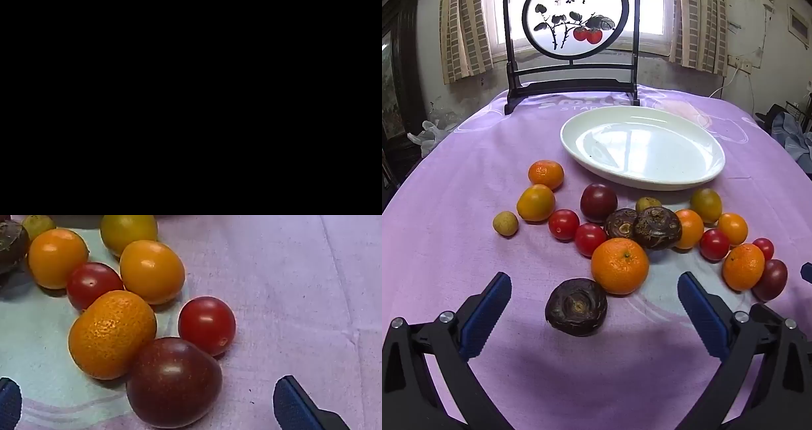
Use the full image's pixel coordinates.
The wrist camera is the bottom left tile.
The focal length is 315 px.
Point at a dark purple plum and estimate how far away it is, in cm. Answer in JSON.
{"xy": [174, 383], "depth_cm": 11.7}
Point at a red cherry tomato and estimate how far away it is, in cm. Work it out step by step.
Pixel: (207, 318)
Edge pixels: (182, 308), (233, 338)
Apparent size = sqrt((233 - 182)**2 + (338 - 308)**2) = 59 px
Physical size ~ 2.9 cm
Depth = focal length * physical size / apparent size = 315 * 2.9 / 59 = 15.5 cm
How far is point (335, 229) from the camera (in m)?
0.224
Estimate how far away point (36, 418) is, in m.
0.142
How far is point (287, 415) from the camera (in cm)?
9.8
